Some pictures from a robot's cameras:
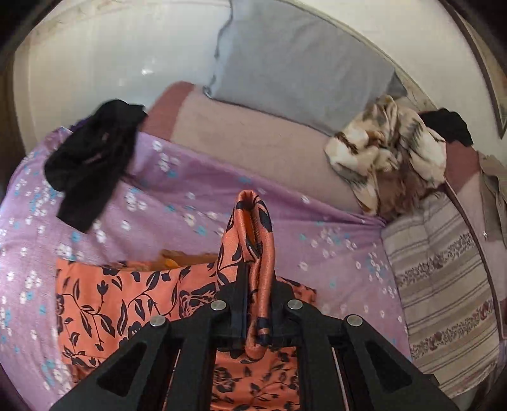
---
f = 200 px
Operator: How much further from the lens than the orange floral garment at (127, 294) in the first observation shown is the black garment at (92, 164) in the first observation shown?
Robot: Around 6.0 centimetres deeper.
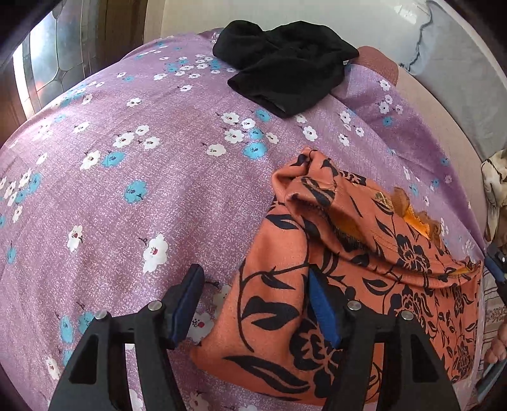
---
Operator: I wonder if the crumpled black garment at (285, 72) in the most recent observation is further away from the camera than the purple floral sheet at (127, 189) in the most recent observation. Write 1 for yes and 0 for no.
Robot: 1
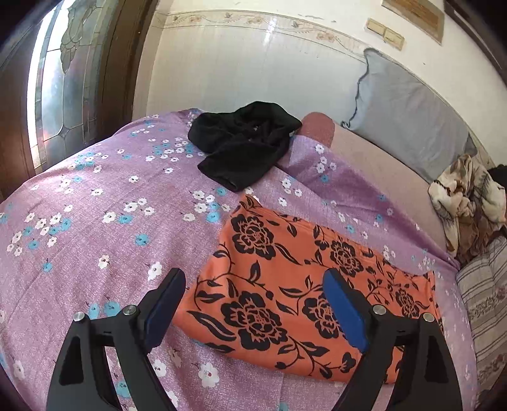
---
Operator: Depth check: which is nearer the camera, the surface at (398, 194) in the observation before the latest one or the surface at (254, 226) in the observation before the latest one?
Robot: It looks like the surface at (254, 226) in the observation before the latest one is nearer.
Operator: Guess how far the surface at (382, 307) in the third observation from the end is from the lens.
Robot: Roughly 43.6 centimetres.
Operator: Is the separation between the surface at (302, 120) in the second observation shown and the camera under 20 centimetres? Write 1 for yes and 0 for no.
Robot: 0
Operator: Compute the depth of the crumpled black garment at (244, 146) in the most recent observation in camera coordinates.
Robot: Depth: 43.3 centimetres.
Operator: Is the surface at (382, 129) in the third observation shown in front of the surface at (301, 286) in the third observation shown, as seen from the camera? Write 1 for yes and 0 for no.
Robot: 0
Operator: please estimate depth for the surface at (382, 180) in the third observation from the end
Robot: About 55.1 centimetres.
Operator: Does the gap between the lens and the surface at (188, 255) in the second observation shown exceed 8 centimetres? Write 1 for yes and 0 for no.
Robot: 1
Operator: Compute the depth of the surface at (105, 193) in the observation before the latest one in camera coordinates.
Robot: Its depth is about 12.9 centimetres.
